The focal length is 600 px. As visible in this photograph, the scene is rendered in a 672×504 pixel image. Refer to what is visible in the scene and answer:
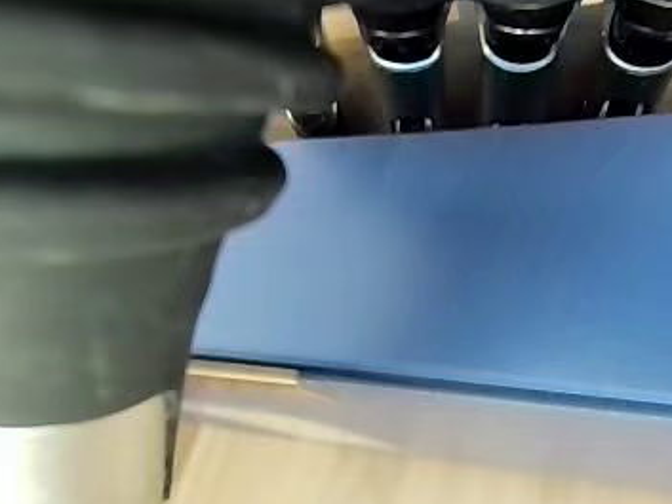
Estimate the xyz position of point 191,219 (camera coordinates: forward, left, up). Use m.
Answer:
(0.077, 0.018, 0.004)

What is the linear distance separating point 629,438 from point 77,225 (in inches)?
3.43

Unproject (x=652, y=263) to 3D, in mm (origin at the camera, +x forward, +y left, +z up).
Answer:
(94, -51, -2)

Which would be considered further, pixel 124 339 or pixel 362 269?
pixel 362 269

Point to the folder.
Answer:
[661, 269]

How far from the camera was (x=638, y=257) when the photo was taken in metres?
0.095

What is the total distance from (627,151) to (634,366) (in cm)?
4.3

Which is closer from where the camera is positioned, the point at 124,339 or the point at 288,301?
the point at 124,339

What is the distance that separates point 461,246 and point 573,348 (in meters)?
0.028

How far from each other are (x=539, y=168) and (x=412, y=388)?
50mm

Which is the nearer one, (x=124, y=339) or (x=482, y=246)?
(x=124, y=339)

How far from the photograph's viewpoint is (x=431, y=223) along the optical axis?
11.6 centimetres

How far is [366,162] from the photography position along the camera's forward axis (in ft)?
0.428

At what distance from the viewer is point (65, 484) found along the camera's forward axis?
0.270 ft

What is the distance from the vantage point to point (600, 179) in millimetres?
108

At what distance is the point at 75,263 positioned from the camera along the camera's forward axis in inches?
2.88

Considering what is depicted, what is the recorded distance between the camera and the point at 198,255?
0.084 meters

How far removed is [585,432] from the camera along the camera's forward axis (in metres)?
0.097
